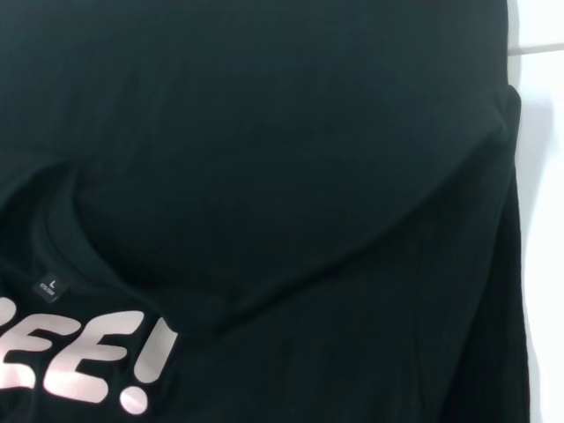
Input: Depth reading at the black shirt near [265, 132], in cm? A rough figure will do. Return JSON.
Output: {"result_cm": 32}
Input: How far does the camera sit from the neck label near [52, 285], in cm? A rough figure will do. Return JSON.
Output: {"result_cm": 32}
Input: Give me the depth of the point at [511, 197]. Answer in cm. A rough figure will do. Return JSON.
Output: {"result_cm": 27}
